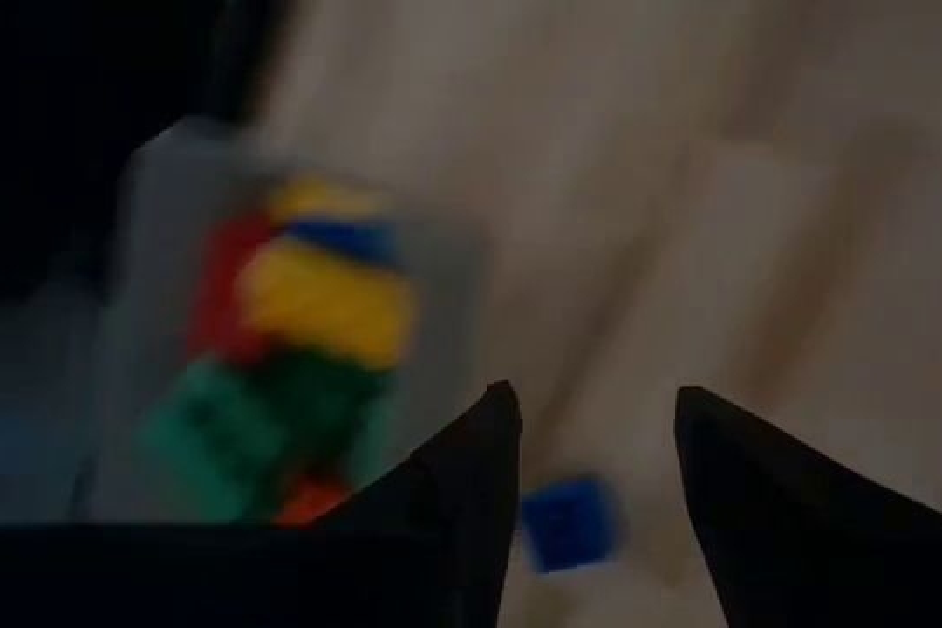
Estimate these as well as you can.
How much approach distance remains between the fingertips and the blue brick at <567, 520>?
About 9.2 cm, forward only.
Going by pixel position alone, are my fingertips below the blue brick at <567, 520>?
No.
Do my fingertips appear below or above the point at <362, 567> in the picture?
In the picture, the fingertips are above the point at <362, 567>.
